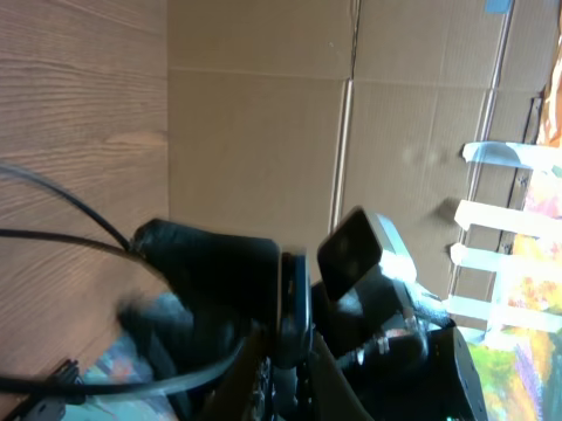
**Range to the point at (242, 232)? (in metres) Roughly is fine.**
Roughly 0.99 metres

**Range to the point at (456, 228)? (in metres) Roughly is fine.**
Roughly 0.89 metres

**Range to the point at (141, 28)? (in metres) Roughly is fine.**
Roughly 0.77 metres

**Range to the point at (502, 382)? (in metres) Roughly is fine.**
Roughly 1.00 metres

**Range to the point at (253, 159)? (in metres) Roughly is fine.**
Roughly 0.93 metres

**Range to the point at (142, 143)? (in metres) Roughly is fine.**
Roughly 0.83 metres

